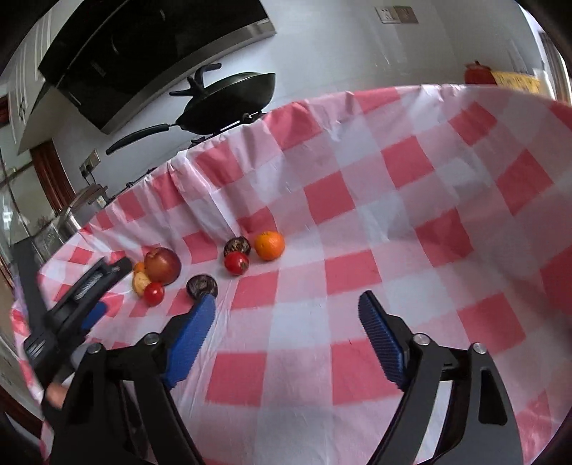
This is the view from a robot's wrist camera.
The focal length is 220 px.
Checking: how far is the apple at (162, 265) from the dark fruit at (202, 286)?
Roughly 0.10 metres in a straight line.
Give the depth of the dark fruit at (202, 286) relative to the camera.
Somewhere near 0.26 metres.
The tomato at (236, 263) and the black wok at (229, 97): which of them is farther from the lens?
It would be the black wok.
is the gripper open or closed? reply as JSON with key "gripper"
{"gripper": "open"}
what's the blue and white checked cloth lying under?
it's red and white; under the fruit
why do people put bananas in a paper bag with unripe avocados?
Bananas give off ethylene gas, which helps the avocados ripen faster.
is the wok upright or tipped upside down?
The wok is upright, with a lid-like cover on top.
